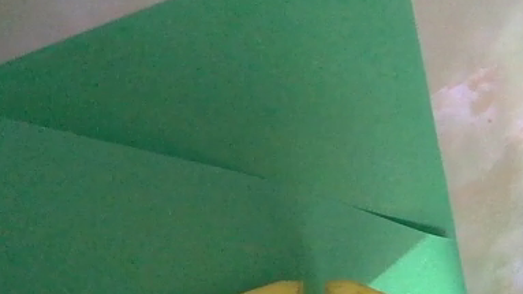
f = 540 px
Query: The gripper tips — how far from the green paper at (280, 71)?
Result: ~1.5 inches
